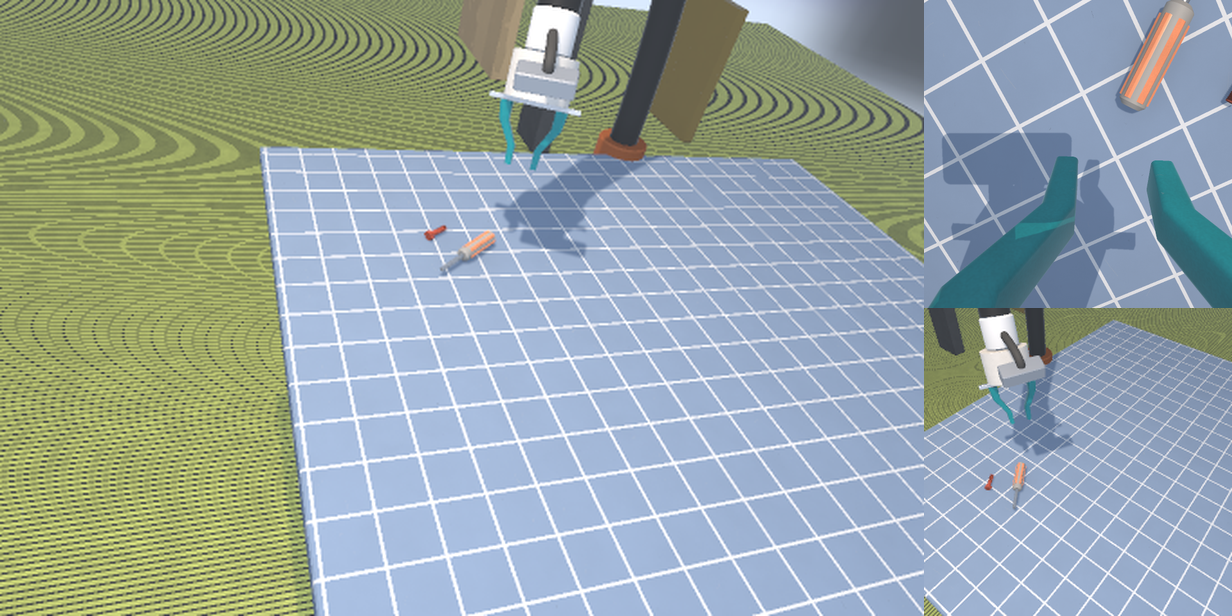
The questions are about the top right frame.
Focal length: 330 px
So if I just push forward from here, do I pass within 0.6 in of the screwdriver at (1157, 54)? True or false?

False.

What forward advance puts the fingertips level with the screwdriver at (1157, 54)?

~105 mm.

